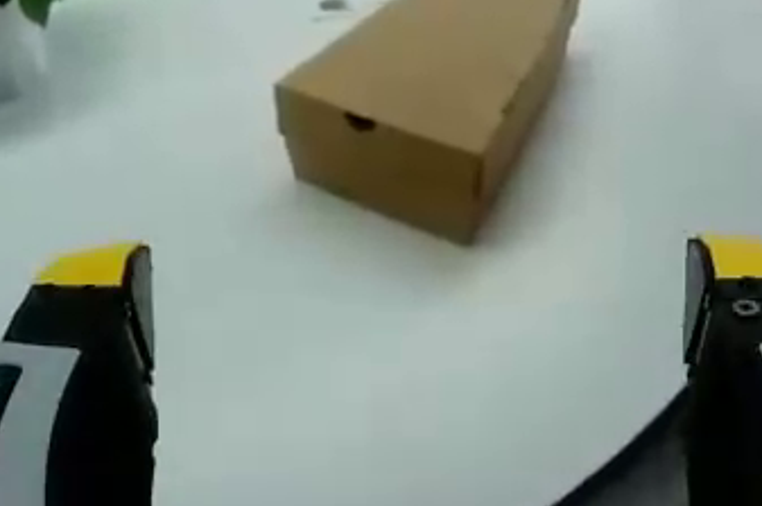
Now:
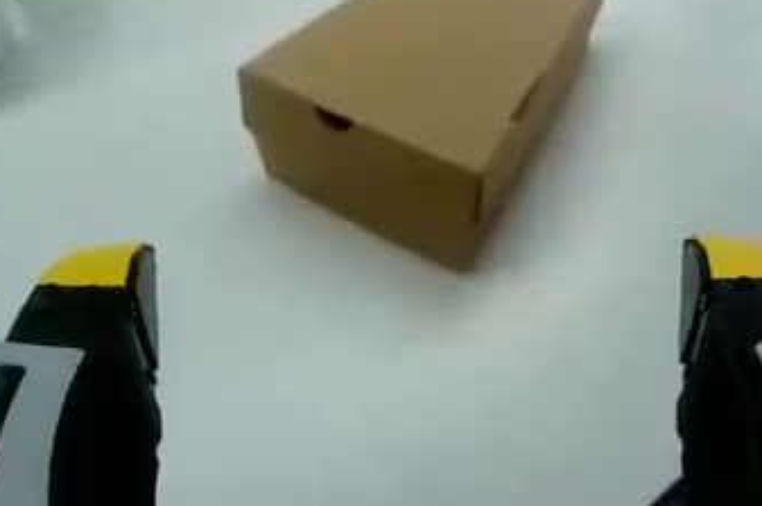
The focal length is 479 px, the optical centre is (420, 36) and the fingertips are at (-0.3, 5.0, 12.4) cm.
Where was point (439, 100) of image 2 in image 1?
[444, 102]
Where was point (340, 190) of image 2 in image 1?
[359, 184]
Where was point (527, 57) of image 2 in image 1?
[514, 65]
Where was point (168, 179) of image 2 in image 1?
[204, 186]
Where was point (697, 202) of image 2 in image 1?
[675, 185]
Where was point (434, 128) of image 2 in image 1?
[441, 122]
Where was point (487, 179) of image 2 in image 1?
[487, 161]
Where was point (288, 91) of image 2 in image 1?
[319, 100]
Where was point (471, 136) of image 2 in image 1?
[471, 126]
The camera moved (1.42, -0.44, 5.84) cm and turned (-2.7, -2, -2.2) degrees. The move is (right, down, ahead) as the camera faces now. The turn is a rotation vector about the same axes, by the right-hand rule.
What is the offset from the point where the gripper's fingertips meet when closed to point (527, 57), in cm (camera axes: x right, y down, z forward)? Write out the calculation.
Same point in image 1: (514, 65)
Lens distortion: too large to triangulate
Depth ≈ 27.7 cm
Right of the camera = (x - centre x) * depth / focal length = (527 - 420) * 27.7 / 479 = 6.2 cm
Down from the camera = (y - centre y) * depth / focal length = (57 - 36) * 27.7 / 479 = 1.2 cm
From the fingertips = (right, down, depth) - fingertips = (6.2, 1.2, 27.7) - (-0.3, 5.0, 12.4) = (6.5, -3.8, 15.3) cm
Is that point where the fingertips would close? no
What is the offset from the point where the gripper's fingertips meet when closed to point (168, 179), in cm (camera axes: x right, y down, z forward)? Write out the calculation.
Same point in image 1: (204, 186)
Lens distortion: too large to triangulate
Depth ≈ 30.1 cm
Right of the camera ≈ -18.3 cm
Down from the camera ≈ 10.3 cm
From the fingertips = (right, down, depth) - fingertips = (-18.3, 10.3, 30.1) - (-0.3, 5.0, 12.4) = (-18.0, 5.3, 17.7) cm
Is that point where the fingertips would close? no
